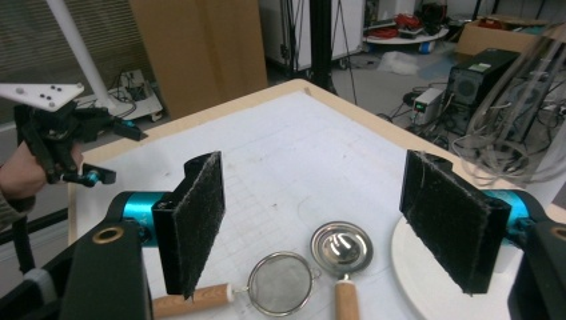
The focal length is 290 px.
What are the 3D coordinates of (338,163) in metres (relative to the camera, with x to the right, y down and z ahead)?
(0.091, 0.006, 0.478)

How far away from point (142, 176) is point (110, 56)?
7.398 ft

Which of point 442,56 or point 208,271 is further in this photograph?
point 442,56

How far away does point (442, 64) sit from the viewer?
7.903 ft

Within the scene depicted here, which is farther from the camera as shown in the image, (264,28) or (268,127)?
(264,28)

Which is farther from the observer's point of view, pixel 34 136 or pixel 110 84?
pixel 110 84

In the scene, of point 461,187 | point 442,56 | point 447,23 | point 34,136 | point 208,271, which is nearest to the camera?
point 461,187

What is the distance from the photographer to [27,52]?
2.068 m

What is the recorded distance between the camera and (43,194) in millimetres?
1554

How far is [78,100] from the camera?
2.268 m

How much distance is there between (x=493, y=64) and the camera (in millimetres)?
1395

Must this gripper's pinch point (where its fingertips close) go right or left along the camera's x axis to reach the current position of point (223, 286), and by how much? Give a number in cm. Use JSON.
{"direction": "left", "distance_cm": 7.1}

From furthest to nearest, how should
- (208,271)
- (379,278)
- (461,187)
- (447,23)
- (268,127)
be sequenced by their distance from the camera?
(447,23)
(268,127)
(208,271)
(379,278)
(461,187)

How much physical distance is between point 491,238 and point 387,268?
0.930ft

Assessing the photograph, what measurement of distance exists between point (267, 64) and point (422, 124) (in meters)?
1.440

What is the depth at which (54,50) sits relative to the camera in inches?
84.18

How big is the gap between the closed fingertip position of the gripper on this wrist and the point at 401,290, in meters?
0.255

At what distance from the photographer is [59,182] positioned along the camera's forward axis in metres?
0.377

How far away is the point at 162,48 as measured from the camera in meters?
1.741

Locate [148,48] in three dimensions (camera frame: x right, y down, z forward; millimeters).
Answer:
(-798, -663, 1714)

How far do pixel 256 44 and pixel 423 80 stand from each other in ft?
4.242

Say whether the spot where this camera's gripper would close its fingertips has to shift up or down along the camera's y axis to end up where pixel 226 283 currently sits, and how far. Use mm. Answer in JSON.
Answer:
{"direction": "down", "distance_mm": 123}

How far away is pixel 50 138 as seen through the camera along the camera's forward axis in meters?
0.378

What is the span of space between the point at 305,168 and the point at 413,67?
2292 millimetres

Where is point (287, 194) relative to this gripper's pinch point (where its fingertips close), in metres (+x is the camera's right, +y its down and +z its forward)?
(-0.002, 0.043, 0.321)

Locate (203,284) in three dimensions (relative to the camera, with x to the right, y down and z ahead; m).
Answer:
(-0.091, 0.143, 0.330)

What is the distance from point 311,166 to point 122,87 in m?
2.301
